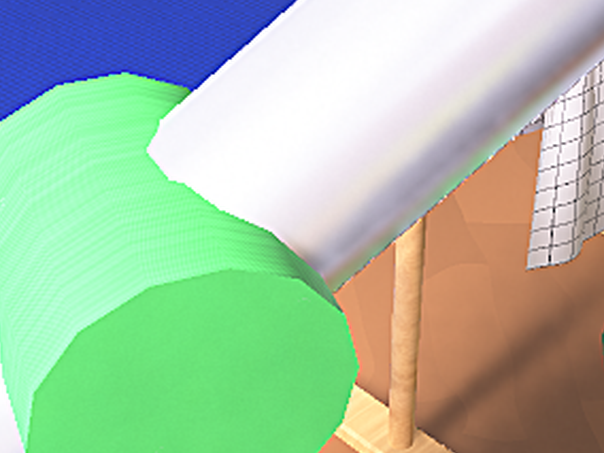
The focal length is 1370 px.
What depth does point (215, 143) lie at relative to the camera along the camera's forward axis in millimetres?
368

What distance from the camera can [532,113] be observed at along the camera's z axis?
38.3cm

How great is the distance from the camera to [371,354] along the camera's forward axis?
2.623 feet

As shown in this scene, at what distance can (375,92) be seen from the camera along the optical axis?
1.189 ft

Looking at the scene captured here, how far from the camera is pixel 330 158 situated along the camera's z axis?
1.194 ft

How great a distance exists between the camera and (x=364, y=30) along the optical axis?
0.365 m

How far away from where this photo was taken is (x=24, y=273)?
364 millimetres
